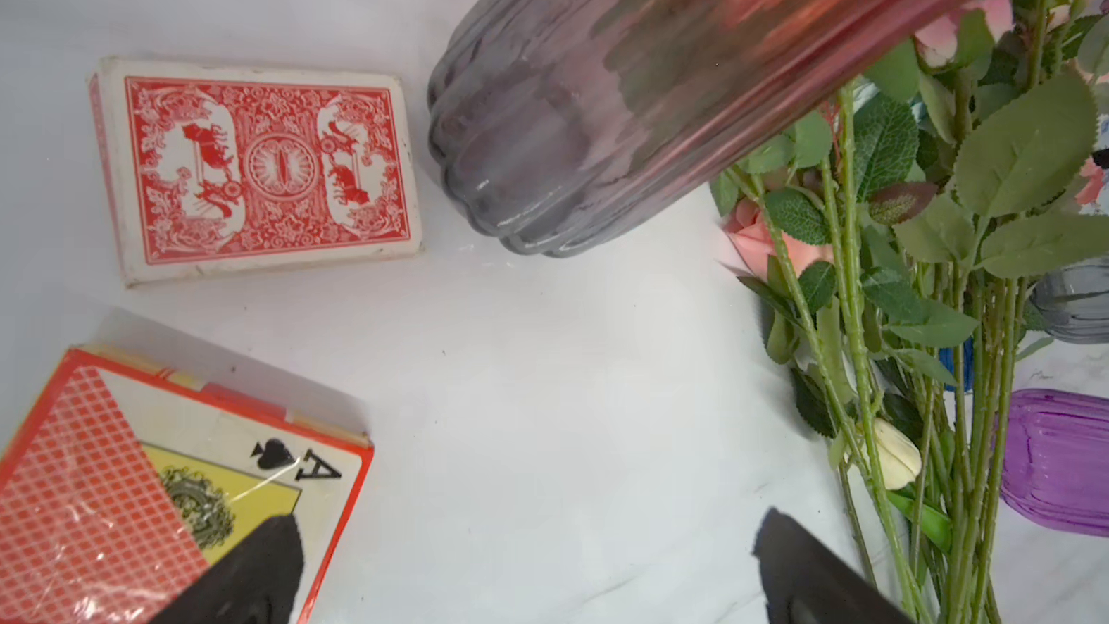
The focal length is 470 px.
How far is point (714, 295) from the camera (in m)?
0.270
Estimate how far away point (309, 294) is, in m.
0.177
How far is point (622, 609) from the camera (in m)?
0.222
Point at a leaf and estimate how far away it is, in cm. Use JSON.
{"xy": [1037, 244], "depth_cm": 24.2}
